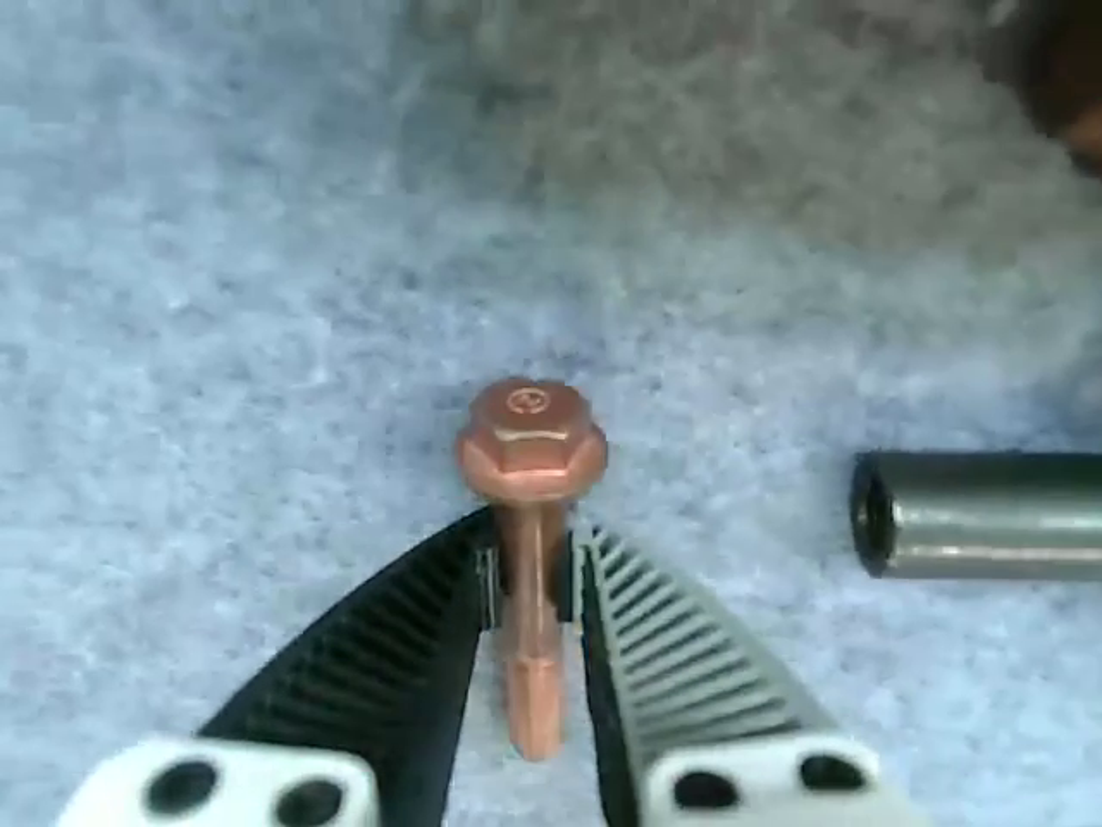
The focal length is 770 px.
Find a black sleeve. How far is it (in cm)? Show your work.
Location: (982, 510)
Endpoints: (975, 577), (977, 453)
Size in pixels = √((977 - 975)² + (577 - 453)²) = 124 px
True size ≈ 1.6 cm
Distance from the camera = focal length · true size / size in pixels = 770 · 1.6 / 124 = 9.9 cm
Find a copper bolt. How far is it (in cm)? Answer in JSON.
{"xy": [529, 452], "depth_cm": 9.8}
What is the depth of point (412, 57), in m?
0.087
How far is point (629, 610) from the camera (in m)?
0.100
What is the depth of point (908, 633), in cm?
12.5
